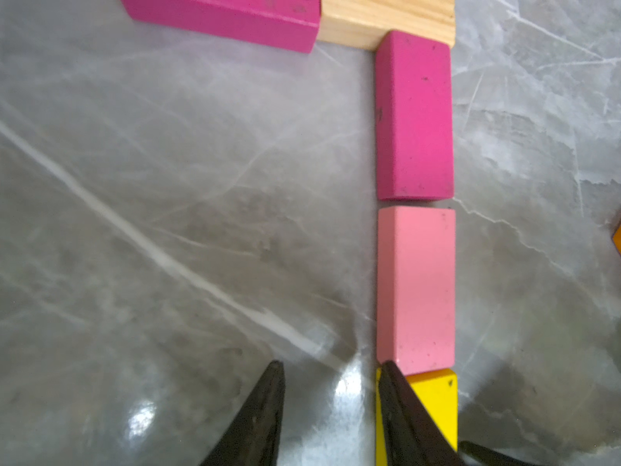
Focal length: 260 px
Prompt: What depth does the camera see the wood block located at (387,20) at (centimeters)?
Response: 10 centimeters.

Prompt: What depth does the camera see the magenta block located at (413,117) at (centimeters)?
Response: 10 centimeters.

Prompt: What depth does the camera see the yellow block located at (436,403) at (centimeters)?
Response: 10 centimeters.

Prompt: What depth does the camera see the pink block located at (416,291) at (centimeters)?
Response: 10 centimeters.

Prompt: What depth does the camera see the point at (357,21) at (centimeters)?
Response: 9 centimeters.

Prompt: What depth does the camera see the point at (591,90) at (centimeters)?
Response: 15 centimeters.

